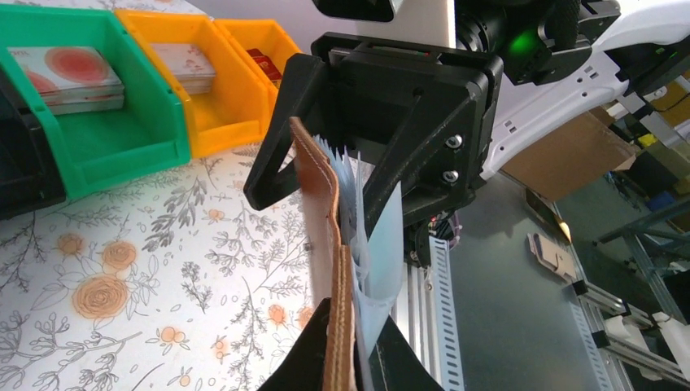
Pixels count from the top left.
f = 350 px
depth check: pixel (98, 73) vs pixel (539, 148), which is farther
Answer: Pixel (539, 148).
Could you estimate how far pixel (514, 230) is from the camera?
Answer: About 77.2 centimeters.
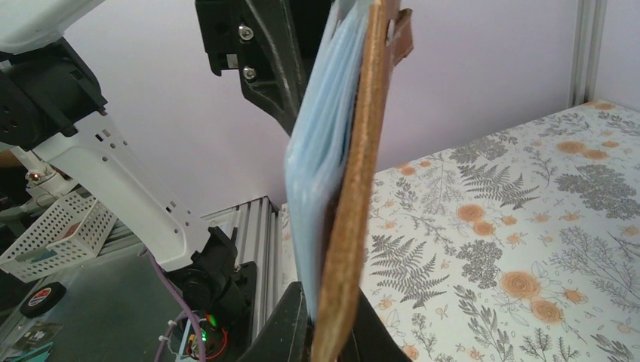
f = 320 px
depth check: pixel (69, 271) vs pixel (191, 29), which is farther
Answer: Pixel (69, 271).
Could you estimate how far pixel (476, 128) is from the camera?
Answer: About 71.8 centimeters.
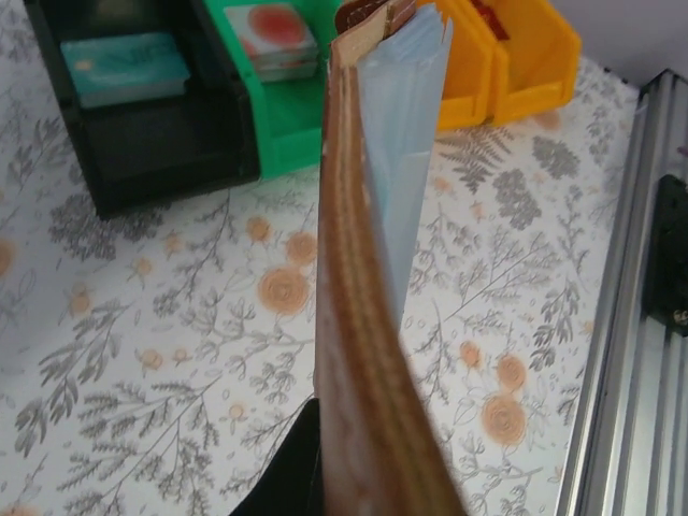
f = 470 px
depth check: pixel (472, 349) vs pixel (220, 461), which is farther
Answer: Pixel (472, 349).
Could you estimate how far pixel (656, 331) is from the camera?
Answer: About 45.4 centimeters.
